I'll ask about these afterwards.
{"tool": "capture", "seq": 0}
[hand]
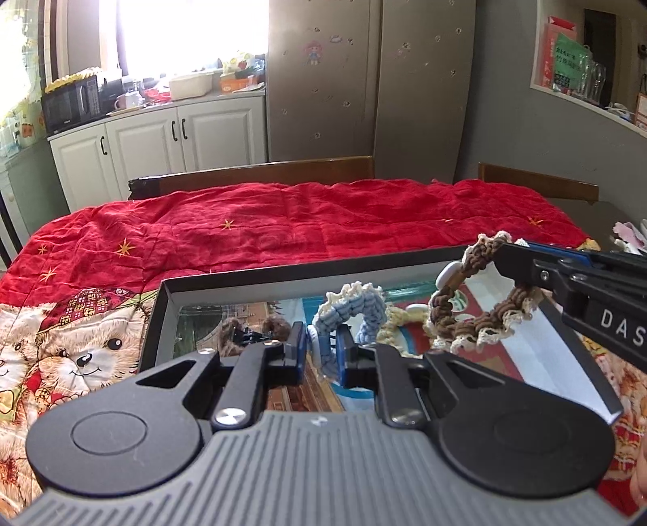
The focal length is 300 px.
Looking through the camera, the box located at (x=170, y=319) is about 214 millimeters away.
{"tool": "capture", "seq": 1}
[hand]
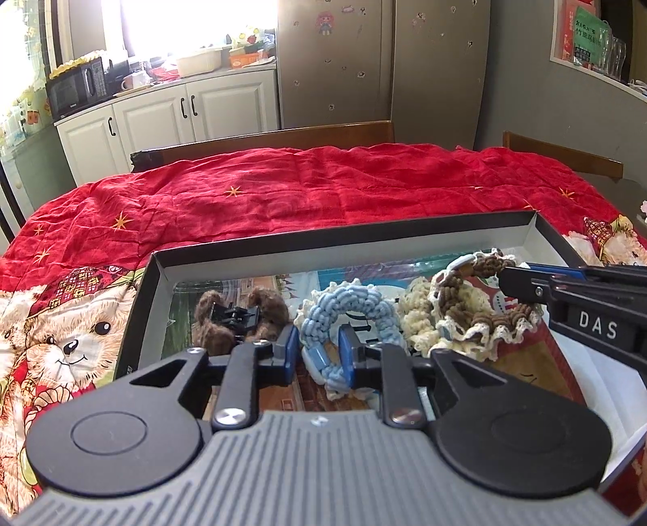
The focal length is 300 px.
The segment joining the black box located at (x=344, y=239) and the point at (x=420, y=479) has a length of 175 millimeters.
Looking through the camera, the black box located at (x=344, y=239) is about 207 millimeters away.
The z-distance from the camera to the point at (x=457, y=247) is 223 millimeters.
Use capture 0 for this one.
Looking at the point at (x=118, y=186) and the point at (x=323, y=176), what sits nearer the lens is the point at (x=323, y=176).
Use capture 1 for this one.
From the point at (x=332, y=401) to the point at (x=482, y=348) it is 87 millimeters.
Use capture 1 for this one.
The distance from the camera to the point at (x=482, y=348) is 144 millimeters.
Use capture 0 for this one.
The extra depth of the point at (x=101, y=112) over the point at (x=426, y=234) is 844 millimeters.
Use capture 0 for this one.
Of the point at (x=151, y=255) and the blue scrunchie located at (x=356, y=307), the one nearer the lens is the blue scrunchie located at (x=356, y=307).
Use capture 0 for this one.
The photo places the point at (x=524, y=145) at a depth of 970 millimeters.
